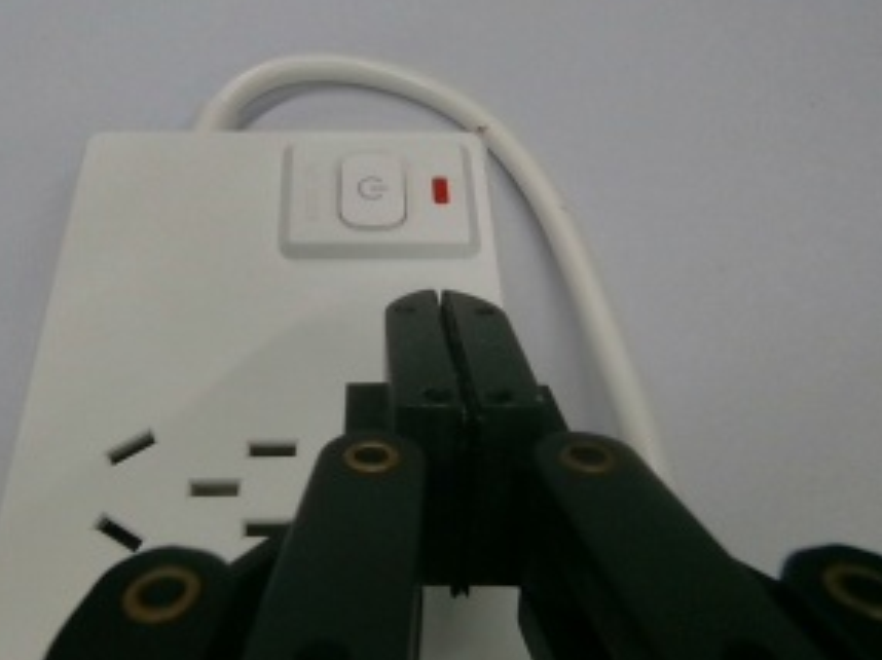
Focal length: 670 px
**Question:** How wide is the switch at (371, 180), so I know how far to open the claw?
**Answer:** My estimate is 0.5in.

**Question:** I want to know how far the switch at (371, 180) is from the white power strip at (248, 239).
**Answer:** That's roughly 1.1in.

